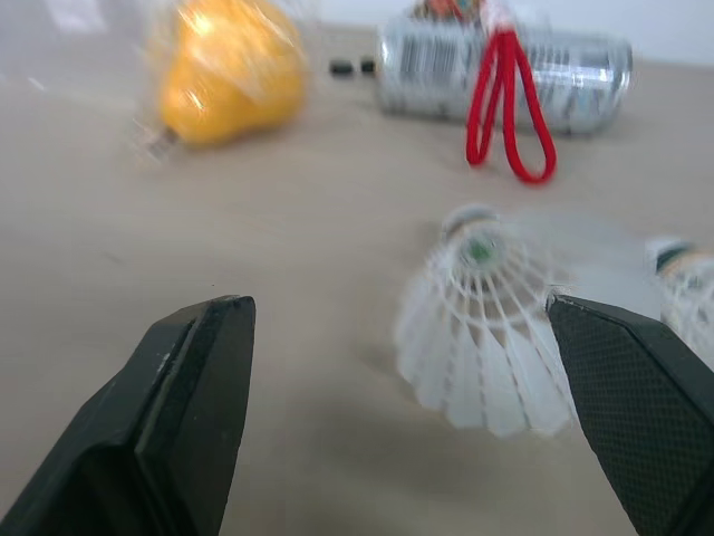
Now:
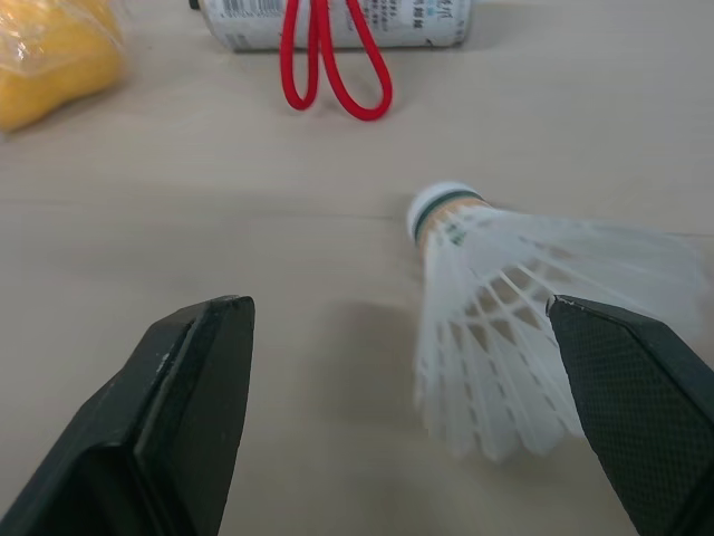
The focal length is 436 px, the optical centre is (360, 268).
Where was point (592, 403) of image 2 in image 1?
on the gripper
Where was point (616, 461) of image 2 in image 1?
on the gripper
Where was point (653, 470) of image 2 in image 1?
on the gripper
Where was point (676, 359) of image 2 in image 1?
on the gripper
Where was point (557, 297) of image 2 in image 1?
on the gripper
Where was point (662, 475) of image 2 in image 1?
on the gripper
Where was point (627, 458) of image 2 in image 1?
on the gripper
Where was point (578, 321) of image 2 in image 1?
on the gripper
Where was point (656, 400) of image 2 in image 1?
on the gripper
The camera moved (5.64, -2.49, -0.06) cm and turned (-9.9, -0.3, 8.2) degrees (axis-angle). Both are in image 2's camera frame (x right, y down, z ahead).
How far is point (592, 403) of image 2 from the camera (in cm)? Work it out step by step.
In image 1: it moves with the camera, so can't triangulate
Depth by eye ≈ 8.2 cm
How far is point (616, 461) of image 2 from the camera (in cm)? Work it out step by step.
In image 1: it moves with the camera, so can't triangulate
Depth by eye ≈ 7.5 cm
